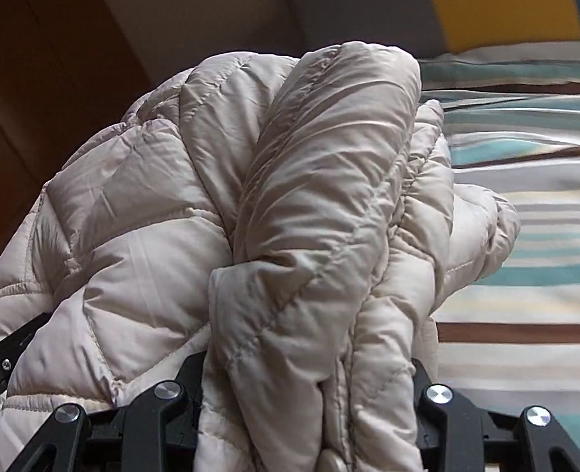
Check which of the surface at (186,443) and the surface at (383,89) is farther from the camera.
Answer: surface at (383,89)
How far away from the viewer does the surface at (457,130) sit? Give it in cm. A rough figure will do. Digits only.
Answer: 45
Given 3 cm, is the surface at (450,398) nearer the camera than that?
Answer: No
need distance the surface at (235,306) to the surface at (450,398)
Give it in cm. A rough figure will do. Digits only.
Answer: 6
